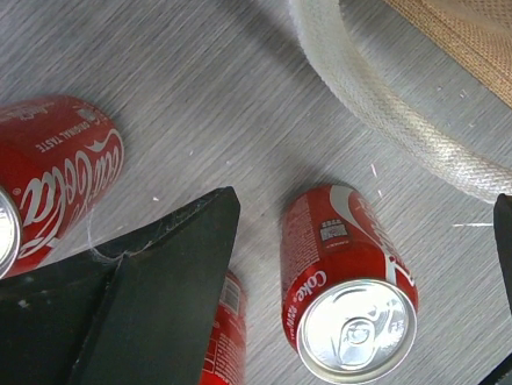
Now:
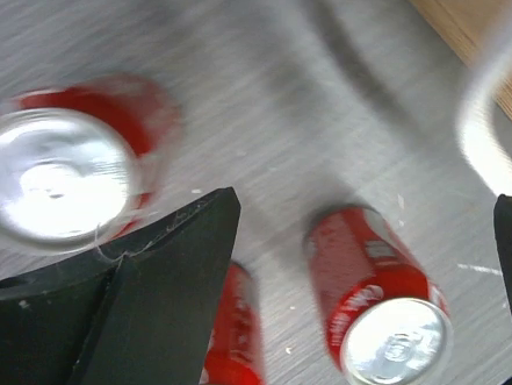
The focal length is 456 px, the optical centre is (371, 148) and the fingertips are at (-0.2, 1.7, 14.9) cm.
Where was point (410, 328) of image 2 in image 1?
[368, 310]
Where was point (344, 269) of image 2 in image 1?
[297, 256]
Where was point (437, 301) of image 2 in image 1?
[395, 278]
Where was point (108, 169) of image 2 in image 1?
out of view
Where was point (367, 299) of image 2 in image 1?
[312, 287]
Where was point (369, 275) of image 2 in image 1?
[318, 260]
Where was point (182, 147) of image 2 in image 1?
[130, 157]
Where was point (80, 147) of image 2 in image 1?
out of view
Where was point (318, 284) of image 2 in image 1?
[281, 274]
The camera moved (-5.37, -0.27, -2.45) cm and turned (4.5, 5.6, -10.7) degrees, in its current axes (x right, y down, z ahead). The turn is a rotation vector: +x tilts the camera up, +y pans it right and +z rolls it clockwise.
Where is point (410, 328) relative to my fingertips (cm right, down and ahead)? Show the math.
In image 1: (368, 310)
Lens distortion: small
Corrected for the turn = (368, 310) rotated by (-4.5, -5.6, 10.7) degrees = (288, 345)
Shift in x = 288 - 410 = -122 px
Pixels from centre = 288 - 371 = -83 px
Depth = (focal length * move right - pixels from centre * move ahead) / shift = (456 * (-5.37) - (-83) * (-2.45)) / (-122) = (-2448.72 - 203.35) / (-122) = -2652.07 / (-122) = 21.7 cm
Right of the camera = (x - centre x) * depth / focal length = (410 - 371) * 21.7 / 456 = 1.9 cm
Down from the camera = (y - centre y) * depth / focal length = (328 - 148) * 21.7 / 456 = 8.6 cm
Offset = (right, down, depth) - fingertips = (1.9, 8.6, 21.7) - (-0.2, 1.7, 14.9) = (2.1, 6.9, 6.8) cm
If I closed now, would that point be between the fingertips? no
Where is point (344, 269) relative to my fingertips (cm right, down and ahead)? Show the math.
In image 1: (297, 256)
Lens distortion: small
Corrected for the turn = (297, 256) rotated by (-4.5, -5.6, 10.7) degrees = (225, 277)
Shift in x = 225 - 344 = -119 px
Pixels from centre = 225 - 371 = -146 px
Depth = (focal length * move right - pixels from centre * move ahead) / shift = (456 * (-5.37) - (-146) * (-2.45)) / (-119) = (-2448.72 - 357.7) / (-119) = -2806.42 / (-119) = 23.6 cm
Right of the camera = (x - centre x) * depth / focal length = (344 - 371) * 23.6 / 456 = -1.4 cm
Down from the camera = (y - centre y) * depth / focal length = (269 - 148) * 23.6 / 456 = 6.3 cm
Offset = (right, down, depth) - fingertips = (-1.4, 6.3, 23.6) - (-0.2, 1.7, 14.9) = (-1.2, 4.6, 8.7) cm
If I closed now, would that point be between the fingertips? no
